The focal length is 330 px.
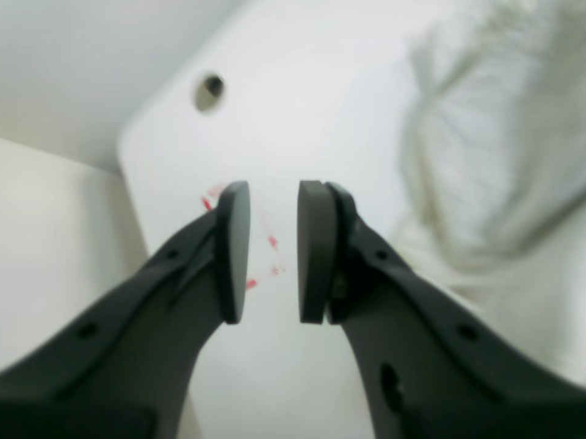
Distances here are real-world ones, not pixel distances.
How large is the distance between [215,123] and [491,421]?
0.550m

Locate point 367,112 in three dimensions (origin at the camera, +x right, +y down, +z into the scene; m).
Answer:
(0.092, -0.132, 0.414)

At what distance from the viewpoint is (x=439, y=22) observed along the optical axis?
386 mm

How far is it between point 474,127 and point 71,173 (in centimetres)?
75.4

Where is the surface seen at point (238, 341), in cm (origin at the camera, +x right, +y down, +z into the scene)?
(-7.6, 17.0, 45.6)

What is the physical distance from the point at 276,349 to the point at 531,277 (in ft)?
0.959

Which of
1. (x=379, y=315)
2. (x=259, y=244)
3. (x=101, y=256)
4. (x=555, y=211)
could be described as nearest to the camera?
(x=379, y=315)

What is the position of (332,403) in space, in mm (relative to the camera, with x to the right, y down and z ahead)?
(45, 214, 384)

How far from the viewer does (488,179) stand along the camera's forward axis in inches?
13.31

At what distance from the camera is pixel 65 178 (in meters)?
0.683

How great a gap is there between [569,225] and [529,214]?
1.21 inches

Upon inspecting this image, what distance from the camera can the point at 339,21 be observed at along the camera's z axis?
452mm

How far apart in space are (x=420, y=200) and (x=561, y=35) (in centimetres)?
20.4

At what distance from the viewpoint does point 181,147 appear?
570 millimetres

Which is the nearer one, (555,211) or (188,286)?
(188,286)

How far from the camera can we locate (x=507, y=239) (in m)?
0.324

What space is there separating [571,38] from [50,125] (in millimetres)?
787

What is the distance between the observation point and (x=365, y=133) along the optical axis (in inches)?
16.19

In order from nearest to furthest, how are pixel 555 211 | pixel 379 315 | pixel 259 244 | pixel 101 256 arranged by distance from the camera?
pixel 379 315 < pixel 555 211 < pixel 259 244 < pixel 101 256

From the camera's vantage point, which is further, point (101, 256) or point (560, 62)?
point (101, 256)

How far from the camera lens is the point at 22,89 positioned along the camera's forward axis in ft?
1.766

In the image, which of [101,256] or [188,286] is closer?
[188,286]

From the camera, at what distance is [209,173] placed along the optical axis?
0.528m
